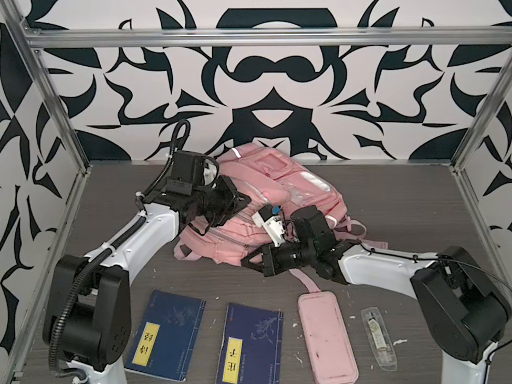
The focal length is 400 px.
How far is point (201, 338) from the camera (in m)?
0.896
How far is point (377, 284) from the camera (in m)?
0.654
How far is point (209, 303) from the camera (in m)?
0.940
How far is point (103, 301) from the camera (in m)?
0.489
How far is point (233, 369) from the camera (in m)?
0.828
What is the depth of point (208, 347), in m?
0.875
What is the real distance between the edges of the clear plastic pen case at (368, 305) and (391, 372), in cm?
15.0
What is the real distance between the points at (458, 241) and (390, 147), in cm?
36.6
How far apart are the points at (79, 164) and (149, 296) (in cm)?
55.6
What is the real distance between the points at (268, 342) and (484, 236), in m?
0.707
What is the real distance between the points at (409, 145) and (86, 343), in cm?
109.4
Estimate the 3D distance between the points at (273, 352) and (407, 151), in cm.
77.1
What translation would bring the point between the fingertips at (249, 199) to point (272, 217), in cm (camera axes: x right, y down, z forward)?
4.9, 3.9, -6.1
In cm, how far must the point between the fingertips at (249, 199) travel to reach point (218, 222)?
10.5
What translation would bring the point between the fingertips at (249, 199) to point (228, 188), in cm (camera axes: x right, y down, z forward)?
-4.3, -2.1, -9.7
